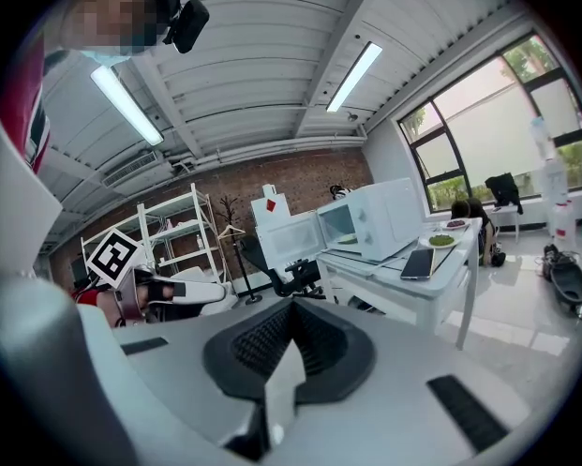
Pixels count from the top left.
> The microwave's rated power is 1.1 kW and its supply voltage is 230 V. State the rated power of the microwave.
The microwave's rated power is 1.1 kW.
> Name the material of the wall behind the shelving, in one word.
Brick
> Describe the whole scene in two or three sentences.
A wide-angle view shows a bright indoor space with a white beamed ceiling, strip lights, a brick wall and large windows. A white microwave with its door open stands on a light-coloured table, along with plates of food and a dark flat object. White shelving, a coat stand and a black-and-white square marker are on the left, and part of the gripper fills the foreground.
> Of the surface at (222, 181) and the microwave at pixel (387, 216), which has the smaller depth? Answer in a sentence.
Depth-wise, of the surface at (222, 181) and the microwave at pixel (387, 216), the nearer is the microwave at pixel (387, 216).
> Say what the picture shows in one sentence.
It shows a fisheye view from a gripper of a room where an open white microwave and plates of food sit on a table.
